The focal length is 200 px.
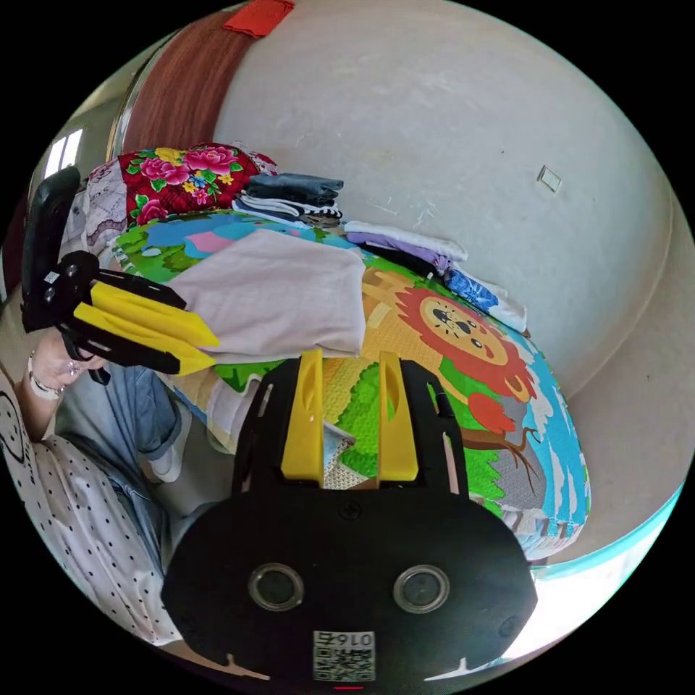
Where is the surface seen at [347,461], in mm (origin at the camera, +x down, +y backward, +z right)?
(103, -180, -3)

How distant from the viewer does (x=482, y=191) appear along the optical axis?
0.668 metres

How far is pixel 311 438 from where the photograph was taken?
2.73 inches

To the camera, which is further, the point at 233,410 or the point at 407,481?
the point at 233,410

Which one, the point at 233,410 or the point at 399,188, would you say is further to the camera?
the point at 399,188

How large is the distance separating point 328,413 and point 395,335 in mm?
197

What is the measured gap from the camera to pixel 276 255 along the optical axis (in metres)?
0.348

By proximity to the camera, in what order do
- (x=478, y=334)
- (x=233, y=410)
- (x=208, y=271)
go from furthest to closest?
(x=478, y=334) > (x=208, y=271) > (x=233, y=410)

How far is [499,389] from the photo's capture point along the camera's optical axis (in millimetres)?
329

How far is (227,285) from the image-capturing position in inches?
10.02

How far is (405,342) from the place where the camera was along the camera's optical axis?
0.343 meters

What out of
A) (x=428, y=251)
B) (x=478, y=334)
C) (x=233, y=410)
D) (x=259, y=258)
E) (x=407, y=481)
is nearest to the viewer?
(x=407, y=481)

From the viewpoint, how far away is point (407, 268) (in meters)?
0.717

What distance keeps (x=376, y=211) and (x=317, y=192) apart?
1.326 ft

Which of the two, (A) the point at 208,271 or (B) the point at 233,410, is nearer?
(B) the point at 233,410

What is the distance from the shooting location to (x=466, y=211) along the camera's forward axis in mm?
761

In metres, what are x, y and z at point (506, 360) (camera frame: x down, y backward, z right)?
(0.017, -0.431, 0.396)

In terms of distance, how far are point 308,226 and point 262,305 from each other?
2.212 feet

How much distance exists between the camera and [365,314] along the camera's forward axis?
37.2 centimetres

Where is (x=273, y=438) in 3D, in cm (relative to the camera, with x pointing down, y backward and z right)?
(3.1, -6.8, -2.9)

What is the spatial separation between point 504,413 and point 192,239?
2.726 ft

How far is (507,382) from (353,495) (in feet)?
1.512

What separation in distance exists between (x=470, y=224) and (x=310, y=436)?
45.65 inches
